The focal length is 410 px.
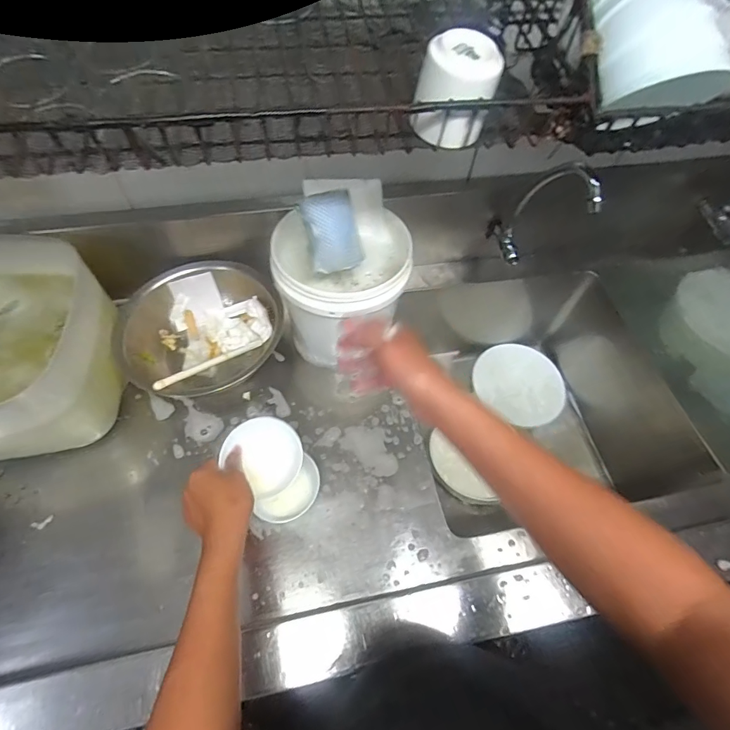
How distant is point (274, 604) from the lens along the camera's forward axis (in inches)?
22.54

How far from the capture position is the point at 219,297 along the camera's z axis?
79.6cm

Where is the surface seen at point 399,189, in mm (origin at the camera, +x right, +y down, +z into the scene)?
(69, -349, 825)

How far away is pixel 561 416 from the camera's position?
1039mm

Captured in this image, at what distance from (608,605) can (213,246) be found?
0.816 metres

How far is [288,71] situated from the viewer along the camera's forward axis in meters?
0.419

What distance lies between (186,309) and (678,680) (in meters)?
0.814

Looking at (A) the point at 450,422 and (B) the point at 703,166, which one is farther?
(B) the point at 703,166

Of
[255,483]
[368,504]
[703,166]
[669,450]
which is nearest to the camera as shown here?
[255,483]

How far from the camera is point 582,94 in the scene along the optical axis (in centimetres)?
36.5

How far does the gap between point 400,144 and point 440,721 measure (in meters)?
0.456

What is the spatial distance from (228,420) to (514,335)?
0.763 meters

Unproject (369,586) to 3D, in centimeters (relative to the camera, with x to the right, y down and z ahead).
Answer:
(0.6, 31.4, 58.7)

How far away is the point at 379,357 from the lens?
0.430 metres

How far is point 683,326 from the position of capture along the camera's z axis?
36.76 inches

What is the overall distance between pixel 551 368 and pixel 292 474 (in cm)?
80.8

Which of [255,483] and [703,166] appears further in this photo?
[703,166]

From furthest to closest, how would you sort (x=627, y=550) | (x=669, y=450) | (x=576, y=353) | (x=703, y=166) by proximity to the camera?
(x=576, y=353)
(x=669, y=450)
(x=703, y=166)
(x=627, y=550)

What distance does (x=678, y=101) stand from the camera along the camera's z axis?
374 mm

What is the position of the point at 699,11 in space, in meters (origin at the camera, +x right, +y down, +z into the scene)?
(0.267, -0.282, 0.331)

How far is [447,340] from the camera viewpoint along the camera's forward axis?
3.852 feet

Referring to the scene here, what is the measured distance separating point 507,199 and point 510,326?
385 millimetres

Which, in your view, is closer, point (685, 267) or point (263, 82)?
point (263, 82)
